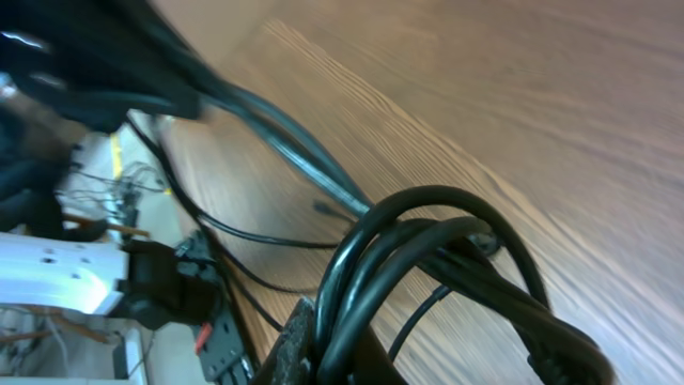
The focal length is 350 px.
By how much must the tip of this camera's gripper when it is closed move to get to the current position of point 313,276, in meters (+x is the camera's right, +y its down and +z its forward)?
(-0.033, 0.078, 0.360)

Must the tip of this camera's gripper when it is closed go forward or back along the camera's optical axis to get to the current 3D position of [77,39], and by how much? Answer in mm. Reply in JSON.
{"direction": "forward", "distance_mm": 31}

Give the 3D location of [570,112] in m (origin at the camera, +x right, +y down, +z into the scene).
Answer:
(0.256, -0.086, 0.380)

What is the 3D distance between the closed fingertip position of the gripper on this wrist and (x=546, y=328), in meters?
0.057

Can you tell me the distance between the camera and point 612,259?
306mm

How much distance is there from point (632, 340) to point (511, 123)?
0.243 m

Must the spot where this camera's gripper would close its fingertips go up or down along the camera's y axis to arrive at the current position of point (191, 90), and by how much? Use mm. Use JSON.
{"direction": "up", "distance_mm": 76}

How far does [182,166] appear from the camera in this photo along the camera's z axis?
74.3 cm

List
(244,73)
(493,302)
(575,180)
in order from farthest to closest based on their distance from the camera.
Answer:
(244,73)
(575,180)
(493,302)

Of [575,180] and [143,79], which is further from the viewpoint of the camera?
[575,180]

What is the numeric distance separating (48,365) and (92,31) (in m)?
2.760

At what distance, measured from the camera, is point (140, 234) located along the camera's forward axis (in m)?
2.220

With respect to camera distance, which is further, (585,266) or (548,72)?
(548,72)

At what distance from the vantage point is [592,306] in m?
0.298

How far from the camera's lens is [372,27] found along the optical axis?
24.51 inches

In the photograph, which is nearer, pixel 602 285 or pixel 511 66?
pixel 602 285

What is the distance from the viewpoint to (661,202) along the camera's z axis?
30.6cm

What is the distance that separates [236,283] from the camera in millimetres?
517

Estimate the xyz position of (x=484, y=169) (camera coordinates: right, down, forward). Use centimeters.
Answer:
(16.9, -2.5, 40.2)

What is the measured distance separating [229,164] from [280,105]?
148 millimetres

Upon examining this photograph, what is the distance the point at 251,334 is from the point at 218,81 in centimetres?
40.4

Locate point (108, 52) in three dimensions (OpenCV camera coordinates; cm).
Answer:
(-8.6, -5.2, 12.9)

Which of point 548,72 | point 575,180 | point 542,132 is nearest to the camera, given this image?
point 575,180

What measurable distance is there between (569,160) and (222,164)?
56.0 cm

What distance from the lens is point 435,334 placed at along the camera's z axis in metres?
0.351

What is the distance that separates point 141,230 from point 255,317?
2115mm

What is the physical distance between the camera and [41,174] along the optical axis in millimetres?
1585
